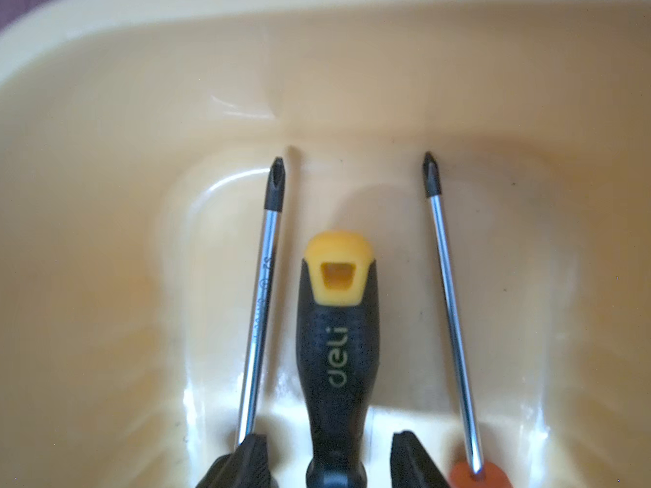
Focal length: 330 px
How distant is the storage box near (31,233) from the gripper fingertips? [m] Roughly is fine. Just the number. 0.09
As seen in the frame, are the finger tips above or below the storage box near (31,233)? below
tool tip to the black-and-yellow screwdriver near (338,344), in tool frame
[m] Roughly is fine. right by 0.00 / up by 0.03 / forward by 0.01
